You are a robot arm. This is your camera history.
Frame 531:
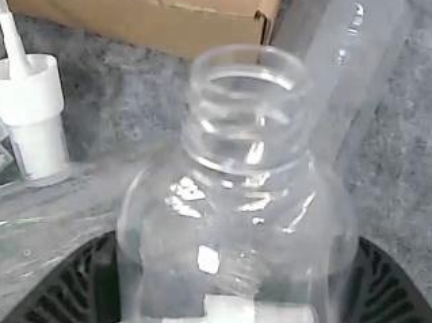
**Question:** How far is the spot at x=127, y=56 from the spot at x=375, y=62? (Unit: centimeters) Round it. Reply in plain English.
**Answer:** About 10 cm.

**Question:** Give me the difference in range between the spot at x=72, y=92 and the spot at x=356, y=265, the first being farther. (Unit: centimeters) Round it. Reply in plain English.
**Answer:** My estimate is 11 cm.

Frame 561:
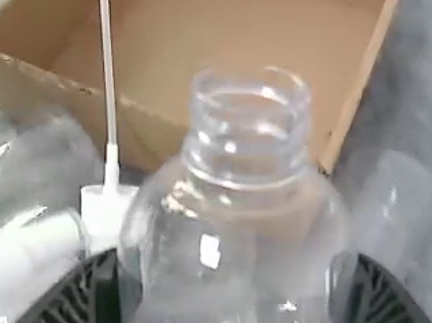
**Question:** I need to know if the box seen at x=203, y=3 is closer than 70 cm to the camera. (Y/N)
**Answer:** Y

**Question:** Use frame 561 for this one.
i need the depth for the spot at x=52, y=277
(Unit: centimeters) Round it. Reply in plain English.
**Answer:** Its depth is about 23 cm.

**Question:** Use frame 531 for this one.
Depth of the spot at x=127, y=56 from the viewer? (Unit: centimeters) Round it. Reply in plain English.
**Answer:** Looks like 24 cm.

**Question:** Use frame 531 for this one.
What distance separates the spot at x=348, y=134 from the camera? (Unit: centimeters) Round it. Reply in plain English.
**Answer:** Close to 23 cm.

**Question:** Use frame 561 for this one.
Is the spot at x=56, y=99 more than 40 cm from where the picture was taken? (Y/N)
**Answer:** N

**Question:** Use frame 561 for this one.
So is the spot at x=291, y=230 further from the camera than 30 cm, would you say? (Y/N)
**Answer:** N

